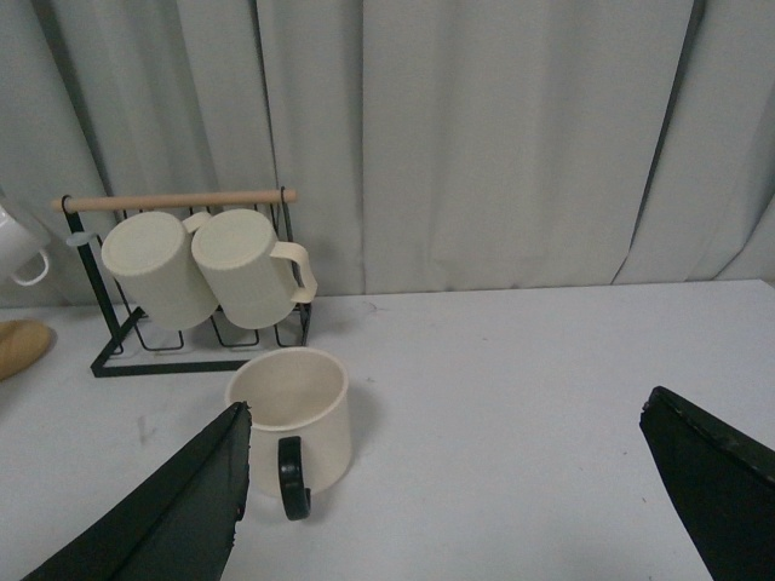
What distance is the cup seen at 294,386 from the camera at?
The depth is 427 millimetres.
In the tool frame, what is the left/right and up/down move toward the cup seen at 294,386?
Move the gripper 91 millimetres to the left and 213 millimetres down.
